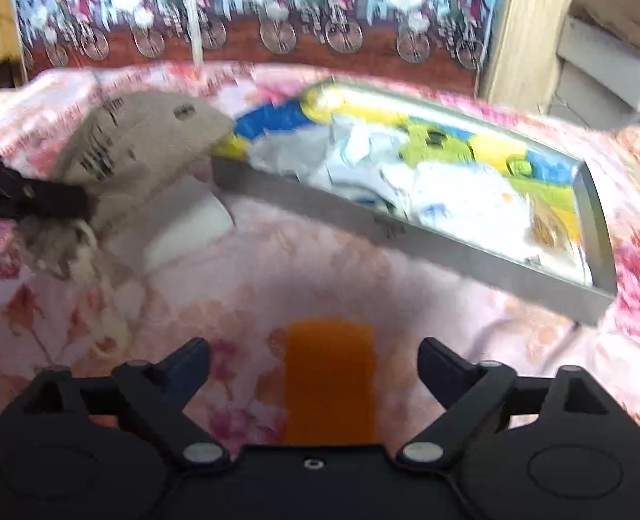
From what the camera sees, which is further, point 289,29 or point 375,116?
point 289,29

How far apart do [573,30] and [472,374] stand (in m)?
1.055

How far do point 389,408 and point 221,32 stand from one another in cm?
97.4

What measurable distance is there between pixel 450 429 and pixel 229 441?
0.146 m

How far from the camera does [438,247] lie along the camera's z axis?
24.0 centimetres

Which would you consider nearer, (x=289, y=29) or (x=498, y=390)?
(x=498, y=390)

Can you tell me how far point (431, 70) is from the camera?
0.895 m

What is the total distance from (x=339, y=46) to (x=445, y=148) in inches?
25.93

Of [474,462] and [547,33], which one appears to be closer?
[474,462]

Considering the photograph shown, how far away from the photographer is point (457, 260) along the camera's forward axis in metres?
0.237

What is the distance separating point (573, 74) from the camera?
0.742m

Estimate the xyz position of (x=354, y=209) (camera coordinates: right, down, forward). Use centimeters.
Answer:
(2.4, -3.5, 25.5)

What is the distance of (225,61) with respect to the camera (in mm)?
883

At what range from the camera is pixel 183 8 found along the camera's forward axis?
0.764 m

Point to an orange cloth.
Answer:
(331, 384)

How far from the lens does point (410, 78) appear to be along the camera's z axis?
917 mm

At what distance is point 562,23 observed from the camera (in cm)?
70.2

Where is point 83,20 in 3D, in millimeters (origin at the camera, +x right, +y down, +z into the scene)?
(-692, -709, 753)
